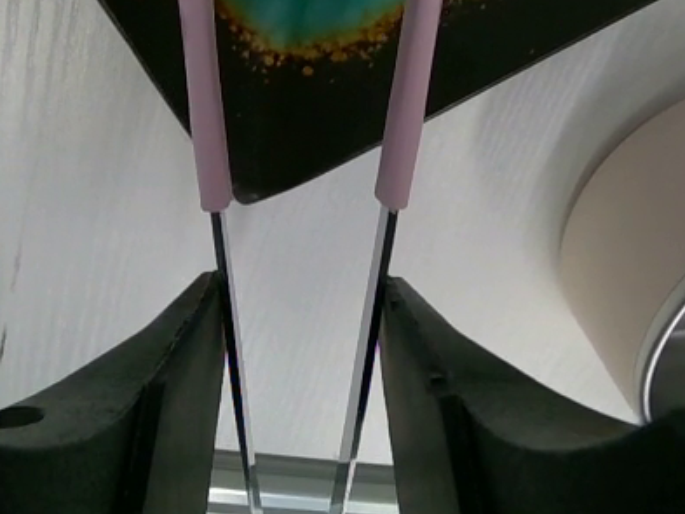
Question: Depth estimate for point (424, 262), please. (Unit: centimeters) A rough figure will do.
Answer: Somewhere near 24 cm.

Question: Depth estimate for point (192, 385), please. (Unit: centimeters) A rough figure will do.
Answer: Somewhere near 11 cm.

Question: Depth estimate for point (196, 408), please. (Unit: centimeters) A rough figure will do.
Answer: Somewhere near 11 cm.

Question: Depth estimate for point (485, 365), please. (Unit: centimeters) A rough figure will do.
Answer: Somewhere near 10 cm.

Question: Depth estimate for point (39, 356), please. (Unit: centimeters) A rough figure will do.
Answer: Somewhere near 24 cm.

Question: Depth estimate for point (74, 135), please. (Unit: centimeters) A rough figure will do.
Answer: Somewhere near 19 cm.

